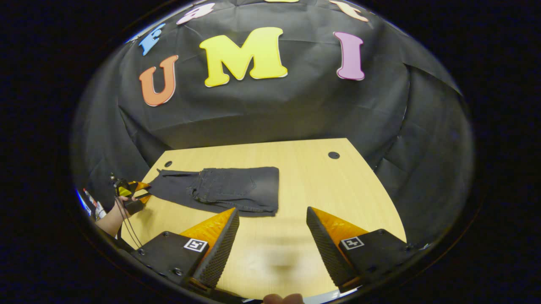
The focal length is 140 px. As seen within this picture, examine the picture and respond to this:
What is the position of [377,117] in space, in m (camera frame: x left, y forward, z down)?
(-0.634, 0.594, -0.260)

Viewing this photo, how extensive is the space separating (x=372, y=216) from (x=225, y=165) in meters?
0.608

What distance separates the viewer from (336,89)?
1.632 feet

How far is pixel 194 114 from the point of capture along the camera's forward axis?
1.743 feet

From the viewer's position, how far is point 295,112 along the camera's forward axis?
1.893ft

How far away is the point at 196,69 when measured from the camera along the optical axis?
0.388 m

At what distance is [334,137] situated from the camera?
70.7 centimetres

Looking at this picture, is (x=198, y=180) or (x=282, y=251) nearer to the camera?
(x=282, y=251)

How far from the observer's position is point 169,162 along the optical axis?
578 mm

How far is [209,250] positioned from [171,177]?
565 mm

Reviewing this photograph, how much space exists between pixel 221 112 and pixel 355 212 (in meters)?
0.677

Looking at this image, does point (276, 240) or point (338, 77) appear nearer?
point (276, 240)

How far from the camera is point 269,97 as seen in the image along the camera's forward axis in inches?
20.10

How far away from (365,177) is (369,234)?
498 mm

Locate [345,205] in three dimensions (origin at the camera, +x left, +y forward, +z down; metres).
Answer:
(-0.242, 0.362, 0.183)

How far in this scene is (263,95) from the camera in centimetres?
50.2

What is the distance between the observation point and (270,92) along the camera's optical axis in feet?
1.627

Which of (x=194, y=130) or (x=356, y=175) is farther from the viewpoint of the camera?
(x=194, y=130)

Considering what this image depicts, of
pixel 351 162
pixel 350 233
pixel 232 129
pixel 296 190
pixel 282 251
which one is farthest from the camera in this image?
pixel 232 129

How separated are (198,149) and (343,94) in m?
0.823

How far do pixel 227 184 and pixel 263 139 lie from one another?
337 mm

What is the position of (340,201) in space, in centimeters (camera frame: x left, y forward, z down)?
(-22.5, 37.8, 16.9)

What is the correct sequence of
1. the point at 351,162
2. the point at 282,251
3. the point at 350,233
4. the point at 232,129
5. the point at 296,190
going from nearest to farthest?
the point at 350,233 < the point at 282,251 < the point at 296,190 < the point at 351,162 < the point at 232,129
